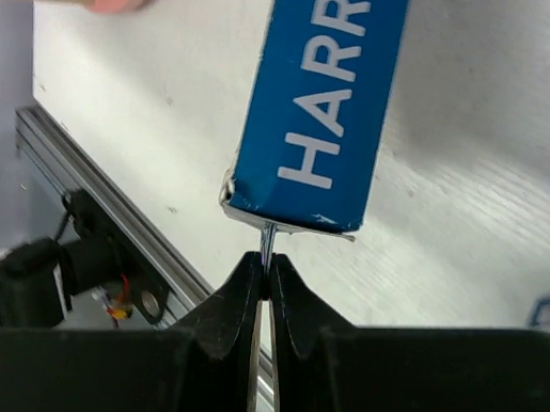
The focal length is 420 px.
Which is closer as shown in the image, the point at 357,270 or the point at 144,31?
the point at 357,270

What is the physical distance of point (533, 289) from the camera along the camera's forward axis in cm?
21.8

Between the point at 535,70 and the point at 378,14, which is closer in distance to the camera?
the point at 378,14

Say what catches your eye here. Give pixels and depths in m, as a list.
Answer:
- pack [328, 94]: 0.109 m

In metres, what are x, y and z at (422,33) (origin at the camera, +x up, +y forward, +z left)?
(0.092, 0.222, -0.078)

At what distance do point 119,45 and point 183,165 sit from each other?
0.142 metres

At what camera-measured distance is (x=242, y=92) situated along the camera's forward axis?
0.316 meters

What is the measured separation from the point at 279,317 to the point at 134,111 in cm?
37.8

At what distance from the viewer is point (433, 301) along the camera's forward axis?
0.842ft

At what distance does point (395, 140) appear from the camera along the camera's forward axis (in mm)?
247

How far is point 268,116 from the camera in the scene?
10.9 centimetres

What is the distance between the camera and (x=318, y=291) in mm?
316

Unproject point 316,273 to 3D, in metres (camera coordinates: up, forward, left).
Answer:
(-0.050, 0.313, -0.031)

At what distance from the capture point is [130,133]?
43.3 centimetres

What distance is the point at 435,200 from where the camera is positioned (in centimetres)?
24.1

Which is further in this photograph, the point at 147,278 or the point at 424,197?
the point at 147,278

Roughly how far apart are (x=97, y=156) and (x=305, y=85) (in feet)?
1.450

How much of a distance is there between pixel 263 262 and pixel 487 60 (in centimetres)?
15.9
